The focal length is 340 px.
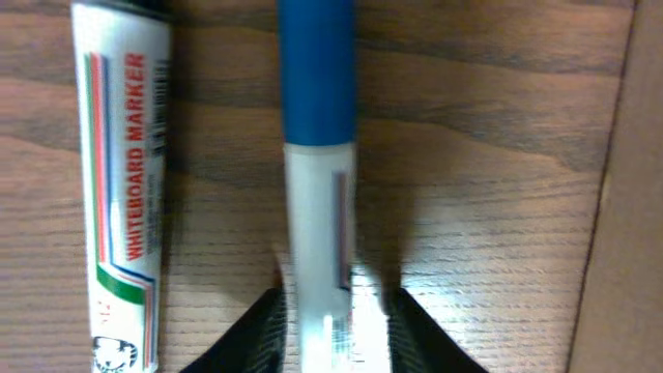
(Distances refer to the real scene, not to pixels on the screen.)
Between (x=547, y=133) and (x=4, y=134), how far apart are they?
0.440 feet

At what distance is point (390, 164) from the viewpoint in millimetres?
85

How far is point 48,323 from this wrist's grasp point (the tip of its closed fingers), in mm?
86

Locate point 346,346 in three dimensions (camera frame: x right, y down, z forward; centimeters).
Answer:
(0.3, 4.3, 8.9)

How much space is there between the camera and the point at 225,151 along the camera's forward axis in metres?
0.084

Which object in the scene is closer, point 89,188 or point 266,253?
point 89,188

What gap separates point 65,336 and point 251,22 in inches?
4.26

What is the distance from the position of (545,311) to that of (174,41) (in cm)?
12.5

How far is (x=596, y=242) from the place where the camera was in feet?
0.283

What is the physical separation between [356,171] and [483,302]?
5.6 centimetres

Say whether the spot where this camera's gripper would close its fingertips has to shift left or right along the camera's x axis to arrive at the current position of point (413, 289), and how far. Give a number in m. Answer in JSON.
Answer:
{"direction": "right", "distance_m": 0.024}

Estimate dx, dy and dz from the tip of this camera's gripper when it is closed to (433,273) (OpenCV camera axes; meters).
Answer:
(0.029, -0.009, 0.001)

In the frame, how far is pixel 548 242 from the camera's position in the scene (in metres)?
0.093

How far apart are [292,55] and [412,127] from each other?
0.111 ft

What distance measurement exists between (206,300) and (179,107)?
0.056 metres

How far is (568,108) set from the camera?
3.19 inches

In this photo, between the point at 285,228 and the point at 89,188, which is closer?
the point at 89,188

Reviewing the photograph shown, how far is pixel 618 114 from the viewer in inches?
3.08

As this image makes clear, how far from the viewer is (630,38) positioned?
75mm

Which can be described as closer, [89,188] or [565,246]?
[89,188]

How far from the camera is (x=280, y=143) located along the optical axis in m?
0.083

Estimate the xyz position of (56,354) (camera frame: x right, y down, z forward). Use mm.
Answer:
(-87, 53, 105)

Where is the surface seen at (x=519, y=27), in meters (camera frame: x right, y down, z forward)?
(0.042, -0.036, 0.075)

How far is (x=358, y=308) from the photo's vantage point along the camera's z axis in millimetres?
99
